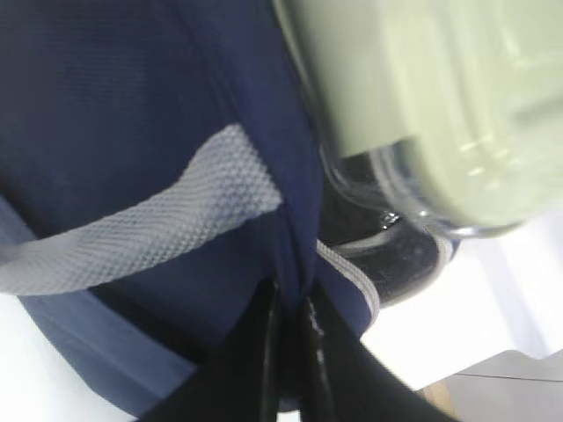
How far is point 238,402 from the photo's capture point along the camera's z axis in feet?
0.21

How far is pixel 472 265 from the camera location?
372 mm

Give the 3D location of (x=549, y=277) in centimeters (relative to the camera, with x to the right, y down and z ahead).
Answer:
(26.2, 7.7, 42.9)

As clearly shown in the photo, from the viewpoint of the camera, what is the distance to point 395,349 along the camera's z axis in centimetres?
30.7

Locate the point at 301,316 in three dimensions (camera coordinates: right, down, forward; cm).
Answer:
(0.4, 2.6, 9.6)

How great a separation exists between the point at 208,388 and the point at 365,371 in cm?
2.7

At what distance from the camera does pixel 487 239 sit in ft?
1.28

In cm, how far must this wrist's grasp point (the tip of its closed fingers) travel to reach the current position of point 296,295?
2.0

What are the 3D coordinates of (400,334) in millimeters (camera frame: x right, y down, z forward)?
(84, 98, 312)

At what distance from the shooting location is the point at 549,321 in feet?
1.36

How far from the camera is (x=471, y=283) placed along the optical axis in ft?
1.20

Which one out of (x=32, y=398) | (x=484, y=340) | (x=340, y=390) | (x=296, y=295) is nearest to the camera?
(x=340, y=390)

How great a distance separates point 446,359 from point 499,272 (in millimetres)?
105

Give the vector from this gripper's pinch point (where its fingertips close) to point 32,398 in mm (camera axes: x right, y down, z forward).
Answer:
(-118, 60, 81)

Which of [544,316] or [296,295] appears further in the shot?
[544,316]

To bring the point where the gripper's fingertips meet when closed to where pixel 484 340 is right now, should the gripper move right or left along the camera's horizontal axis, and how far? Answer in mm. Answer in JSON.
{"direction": "right", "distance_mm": 163}

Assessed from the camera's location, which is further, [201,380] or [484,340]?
[484,340]

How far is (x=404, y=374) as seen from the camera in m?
0.31

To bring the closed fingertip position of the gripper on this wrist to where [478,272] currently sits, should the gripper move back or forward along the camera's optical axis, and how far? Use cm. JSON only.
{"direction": "forward", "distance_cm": 25.4}

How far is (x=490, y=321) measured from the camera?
368mm

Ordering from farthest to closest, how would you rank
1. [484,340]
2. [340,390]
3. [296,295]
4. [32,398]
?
[484,340]
[32,398]
[296,295]
[340,390]

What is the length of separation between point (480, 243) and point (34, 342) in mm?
344

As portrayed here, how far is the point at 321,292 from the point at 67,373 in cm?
16.9

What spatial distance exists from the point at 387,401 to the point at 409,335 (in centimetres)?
27.2

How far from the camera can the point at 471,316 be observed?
0.36 m

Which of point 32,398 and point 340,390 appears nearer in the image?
point 340,390

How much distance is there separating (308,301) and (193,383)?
0.04m
